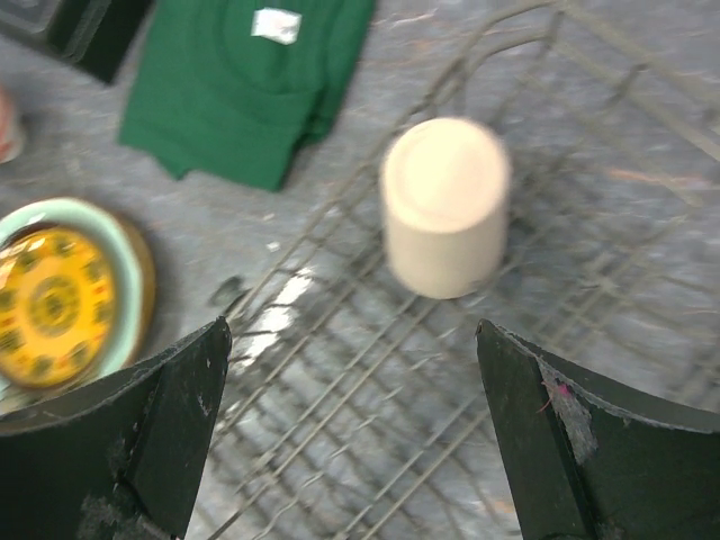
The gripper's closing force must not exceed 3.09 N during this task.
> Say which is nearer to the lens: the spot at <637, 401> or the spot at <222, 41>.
the spot at <637, 401>
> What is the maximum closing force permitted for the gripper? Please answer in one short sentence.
The maximum permitted closing force is 3.09 N.
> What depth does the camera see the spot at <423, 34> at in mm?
377 mm
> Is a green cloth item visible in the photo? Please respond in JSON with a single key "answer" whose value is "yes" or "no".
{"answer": "yes"}
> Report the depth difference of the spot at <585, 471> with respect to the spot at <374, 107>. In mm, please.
-300 mm
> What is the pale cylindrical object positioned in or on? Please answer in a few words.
A wire rack or basket
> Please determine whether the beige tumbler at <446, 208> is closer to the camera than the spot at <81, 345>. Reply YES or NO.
YES
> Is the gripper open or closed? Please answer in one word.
Open
